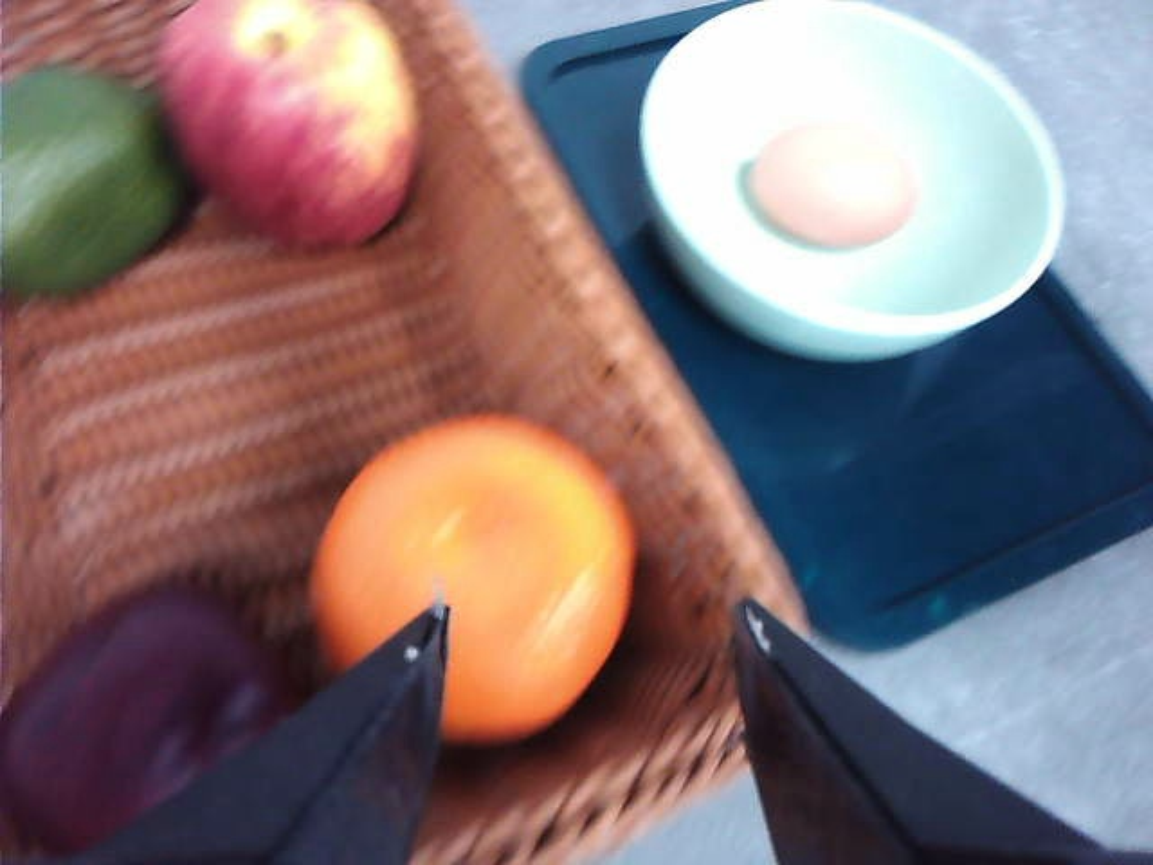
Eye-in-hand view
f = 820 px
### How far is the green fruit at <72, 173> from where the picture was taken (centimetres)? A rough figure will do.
23 centimetres

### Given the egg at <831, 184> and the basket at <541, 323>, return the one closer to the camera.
the basket

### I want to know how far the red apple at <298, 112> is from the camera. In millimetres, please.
225 millimetres

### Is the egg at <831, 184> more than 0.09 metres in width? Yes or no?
no

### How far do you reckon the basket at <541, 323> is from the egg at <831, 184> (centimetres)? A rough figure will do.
15 centimetres

